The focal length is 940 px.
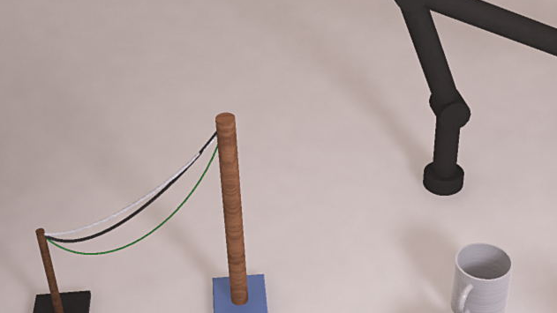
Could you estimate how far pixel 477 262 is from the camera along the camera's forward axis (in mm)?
1560

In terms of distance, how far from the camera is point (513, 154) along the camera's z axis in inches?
74.81

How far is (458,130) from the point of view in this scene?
5.696 feet

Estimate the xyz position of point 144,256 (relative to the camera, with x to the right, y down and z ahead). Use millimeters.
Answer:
(-241, 179, 1688)

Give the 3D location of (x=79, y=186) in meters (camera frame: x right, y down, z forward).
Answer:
(-0.396, 0.060, 1.863)

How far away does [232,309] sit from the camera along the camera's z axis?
61.01 inches

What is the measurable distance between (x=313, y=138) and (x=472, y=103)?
369 millimetres

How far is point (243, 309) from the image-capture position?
155.1 centimetres

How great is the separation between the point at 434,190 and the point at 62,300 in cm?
71.8

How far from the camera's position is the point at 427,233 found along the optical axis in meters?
1.713

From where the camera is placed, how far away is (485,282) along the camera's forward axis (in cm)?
146.8

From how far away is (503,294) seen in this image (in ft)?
4.908

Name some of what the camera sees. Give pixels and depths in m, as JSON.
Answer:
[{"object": "mug", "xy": [481, 291], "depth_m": 1.480}]
